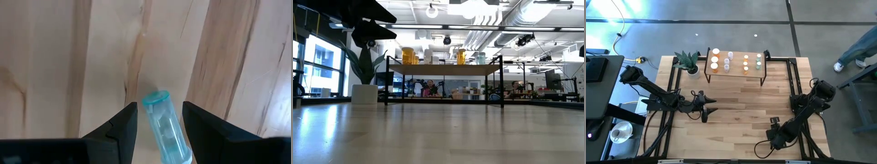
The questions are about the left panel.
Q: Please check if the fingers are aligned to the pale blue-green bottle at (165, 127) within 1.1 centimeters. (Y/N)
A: N
